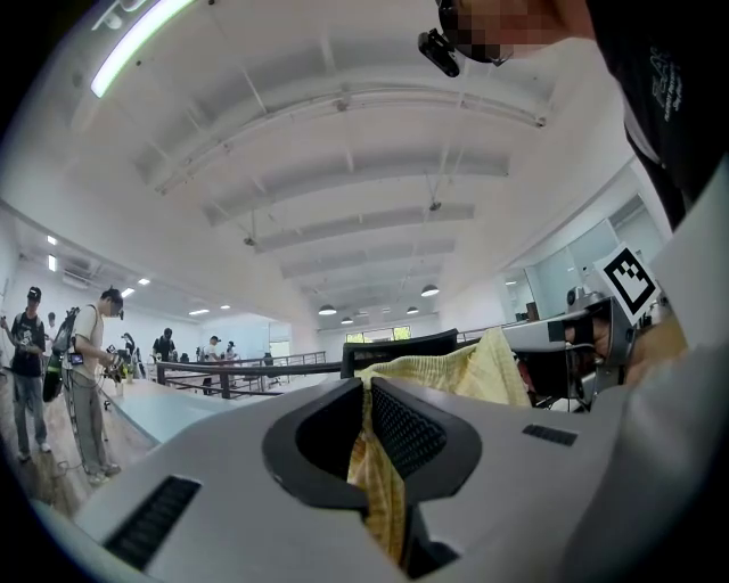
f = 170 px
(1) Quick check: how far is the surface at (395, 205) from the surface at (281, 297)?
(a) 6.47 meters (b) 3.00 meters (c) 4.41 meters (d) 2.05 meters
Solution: (c) 4.41 meters
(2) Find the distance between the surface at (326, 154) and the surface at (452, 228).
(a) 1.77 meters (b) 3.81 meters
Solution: (b) 3.81 meters
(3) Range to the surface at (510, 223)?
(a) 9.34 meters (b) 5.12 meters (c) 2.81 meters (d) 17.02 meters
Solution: (c) 2.81 meters
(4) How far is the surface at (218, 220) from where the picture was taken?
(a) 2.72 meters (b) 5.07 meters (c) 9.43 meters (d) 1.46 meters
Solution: (a) 2.72 meters
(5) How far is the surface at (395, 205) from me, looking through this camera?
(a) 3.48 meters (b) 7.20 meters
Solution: (a) 3.48 meters
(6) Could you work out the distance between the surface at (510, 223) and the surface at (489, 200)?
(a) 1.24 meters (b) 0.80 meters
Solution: (b) 0.80 meters
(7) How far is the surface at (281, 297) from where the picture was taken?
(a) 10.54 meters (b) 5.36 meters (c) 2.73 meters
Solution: (b) 5.36 meters
